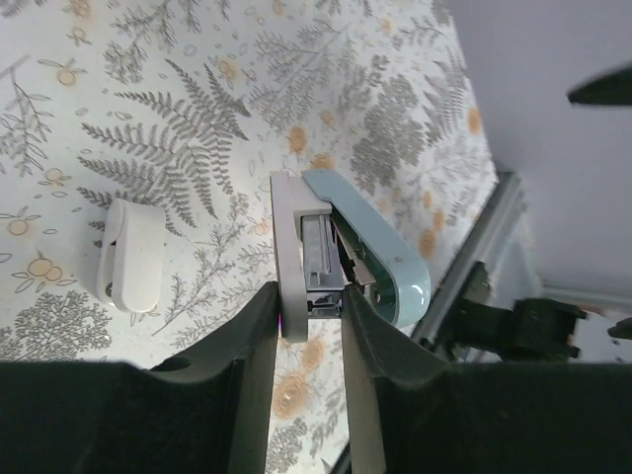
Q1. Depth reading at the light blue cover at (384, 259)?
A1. 0.139 meters

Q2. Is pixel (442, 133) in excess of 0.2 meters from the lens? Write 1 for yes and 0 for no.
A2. 1

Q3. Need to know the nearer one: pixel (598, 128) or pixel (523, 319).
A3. pixel (523, 319)

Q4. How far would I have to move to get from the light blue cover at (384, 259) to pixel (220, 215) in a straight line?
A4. 0.180 meters

